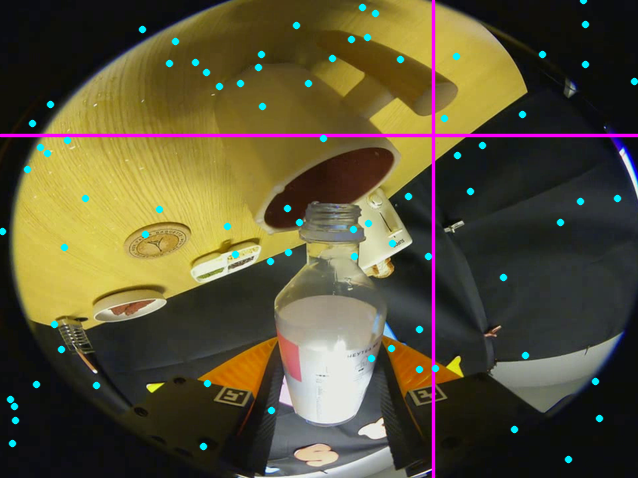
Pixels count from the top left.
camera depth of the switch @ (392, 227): 441 mm
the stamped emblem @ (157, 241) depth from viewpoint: 223 mm
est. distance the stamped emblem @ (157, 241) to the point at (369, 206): 394 mm
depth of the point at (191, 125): 117 mm
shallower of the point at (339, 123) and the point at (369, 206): the point at (339, 123)
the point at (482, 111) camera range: 309 mm
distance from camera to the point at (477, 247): 893 mm
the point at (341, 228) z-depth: 94 mm
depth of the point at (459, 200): 887 mm
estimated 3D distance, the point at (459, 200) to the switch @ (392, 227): 715 mm
